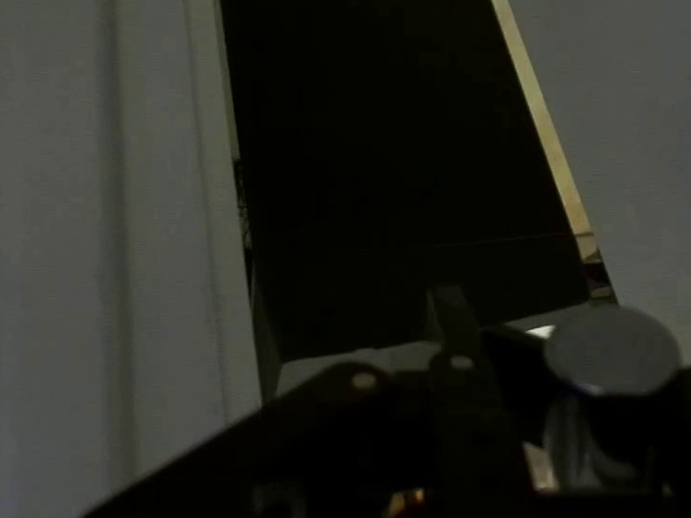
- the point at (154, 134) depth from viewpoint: 268 millimeters.
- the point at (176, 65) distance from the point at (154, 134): 35 millimeters.
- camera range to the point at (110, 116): 270 millimeters.
